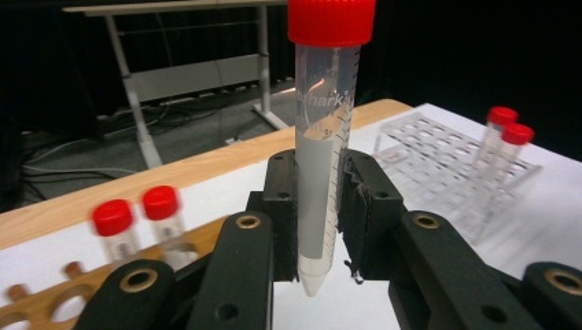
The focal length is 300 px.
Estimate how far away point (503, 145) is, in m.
0.262
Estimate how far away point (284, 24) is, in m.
2.199
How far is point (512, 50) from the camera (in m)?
0.902
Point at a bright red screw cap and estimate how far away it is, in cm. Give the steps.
Location: (330, 24)
Opposite edges: (288, 23), (372, 23)
Span in the image = 372 − 288 = 84 px
True span ≈ 1.9 cm
Depth = focal length × true span ÷ span in the image = 300 × 1.9 ÷ 84 = 6.8 cm
